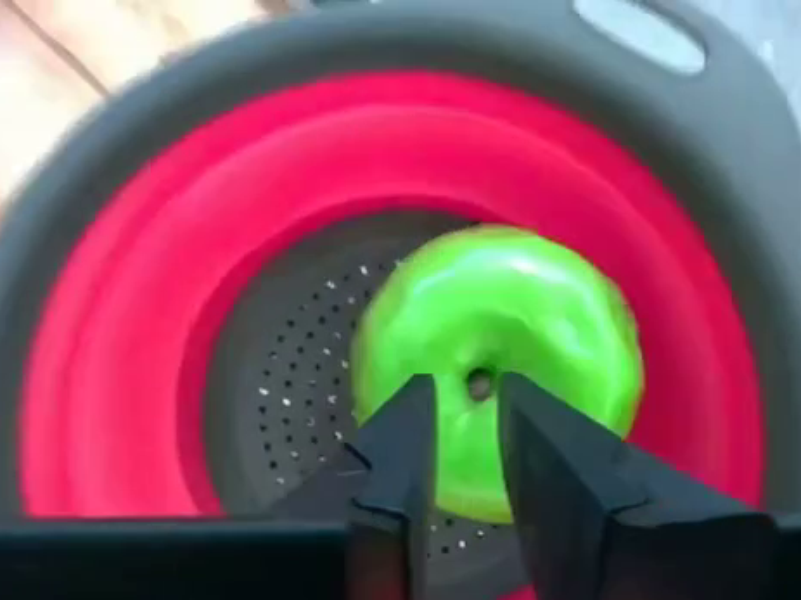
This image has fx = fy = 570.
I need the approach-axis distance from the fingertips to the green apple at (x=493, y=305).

~30 millimeters

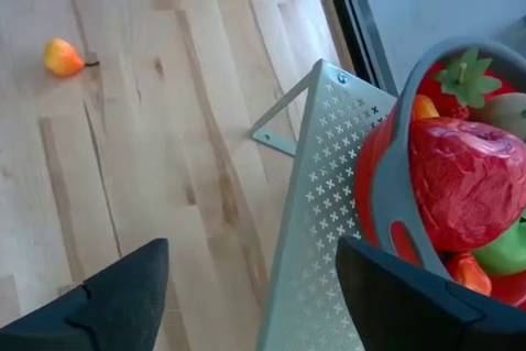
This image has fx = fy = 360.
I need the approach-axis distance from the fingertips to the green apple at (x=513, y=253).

~111 millimeters

